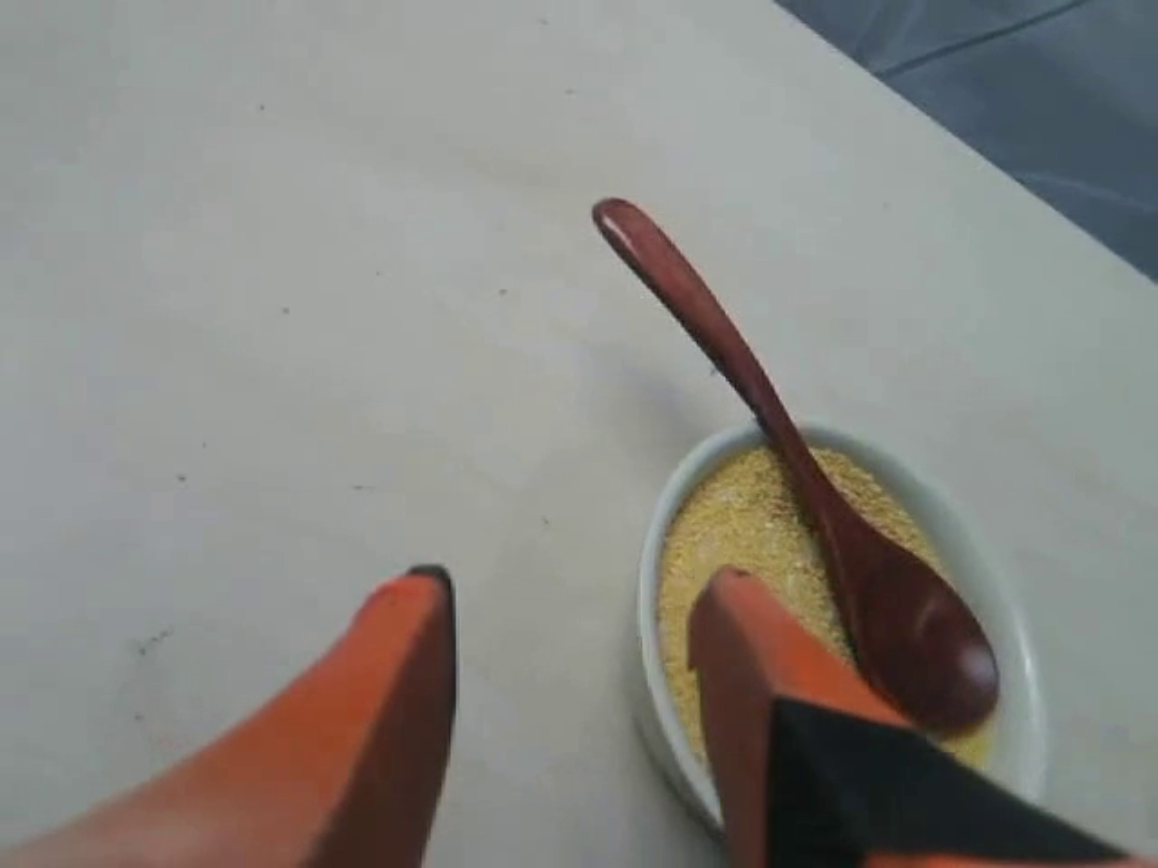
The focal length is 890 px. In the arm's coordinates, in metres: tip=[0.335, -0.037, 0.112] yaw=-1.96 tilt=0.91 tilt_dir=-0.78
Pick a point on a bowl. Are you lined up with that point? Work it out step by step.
Bowl: at (673, 565)
Where the gripper would land, going straight down: (358, 724)
Gap right in the picture ≈ 0.064 m
Gap up in the picture ≈ 0.036 m
Picture right, in the arm's axes = (cos(yaw), sin(yaw)) = (cos(-1.96), sin(-1.96)) = (-0.379, -0.925)
Picture up, in the arm's axes = (-sin(yaw), cos(yaw)) = (0.925, -0.379)
Move = gap right × picture right + gap up × picture up = 0.064 × (-0.379, -0.925) + 0.036 × (0.925, -0.379) = (0.009, -0.073) m
Target = tip + move = (0.335, -0.037) + (0.009, -0.073) = (0.344, -0.110) m
Distance to move = √(0.009² + (-0.073)²) = 0.074 m
Lined up (within 0.02 m)? 0.074 ≥ 0.02, so no
